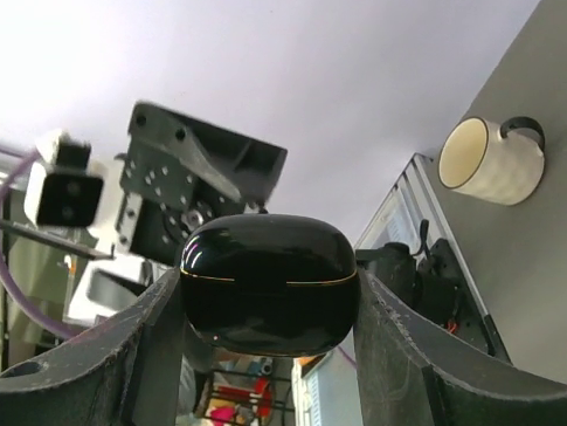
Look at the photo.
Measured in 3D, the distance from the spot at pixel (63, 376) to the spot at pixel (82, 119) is 787 mm.
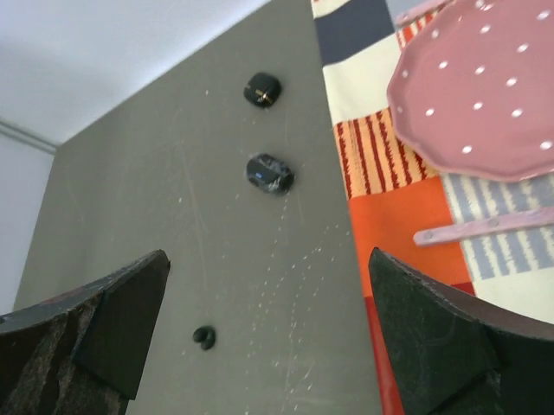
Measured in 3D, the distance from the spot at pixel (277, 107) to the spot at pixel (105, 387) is 398 mm.
